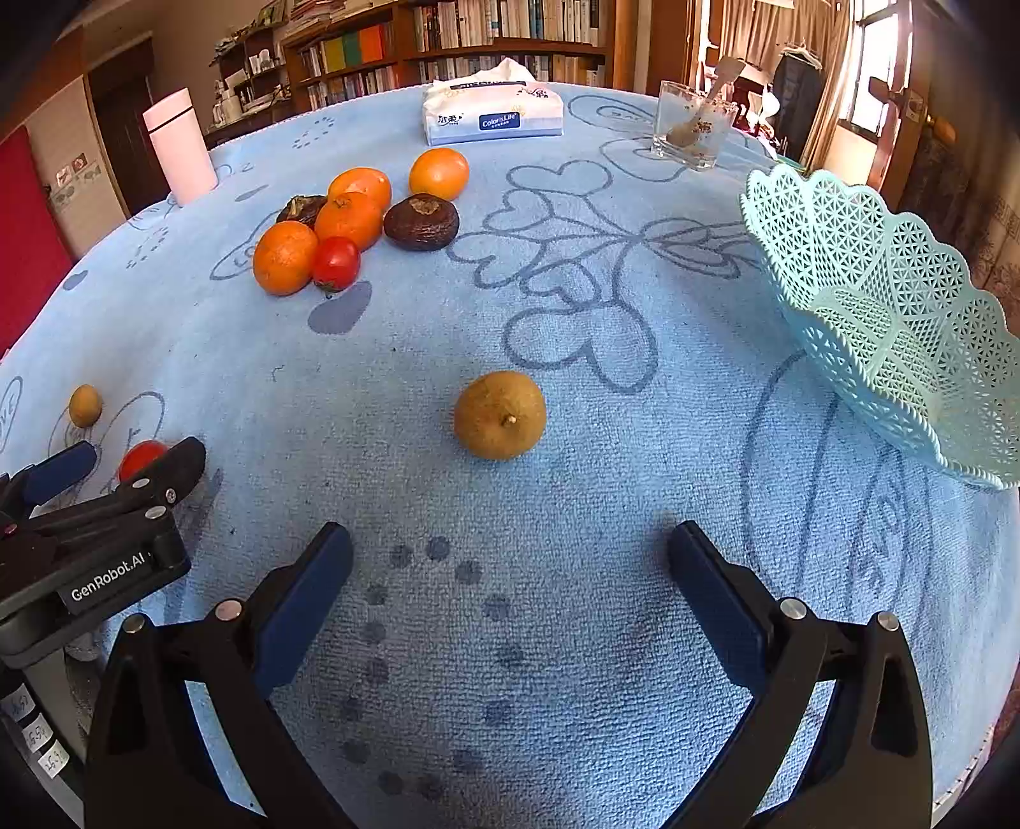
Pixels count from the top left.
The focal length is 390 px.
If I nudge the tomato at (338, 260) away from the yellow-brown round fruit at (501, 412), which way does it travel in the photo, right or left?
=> left
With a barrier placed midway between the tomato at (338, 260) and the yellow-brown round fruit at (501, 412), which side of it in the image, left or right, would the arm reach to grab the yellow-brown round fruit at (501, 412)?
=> right
